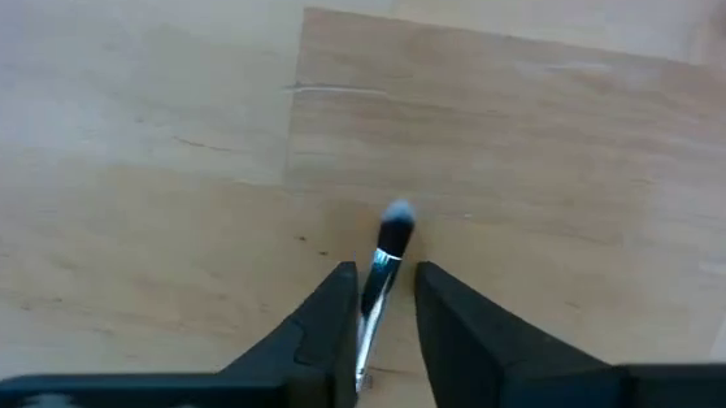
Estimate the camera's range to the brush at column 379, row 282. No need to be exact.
around 107 mm
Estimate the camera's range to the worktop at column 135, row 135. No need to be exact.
around 107 mm
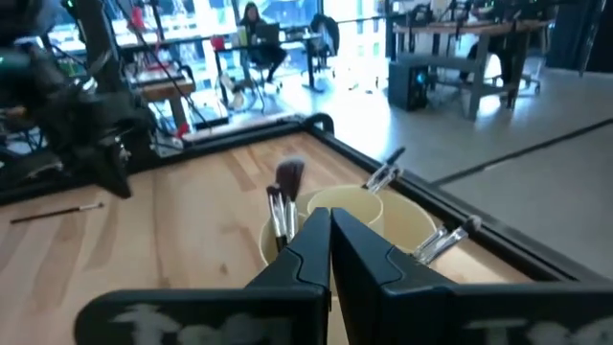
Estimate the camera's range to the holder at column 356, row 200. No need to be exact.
around 282 mm
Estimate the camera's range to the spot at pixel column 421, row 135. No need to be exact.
around 2817 mm
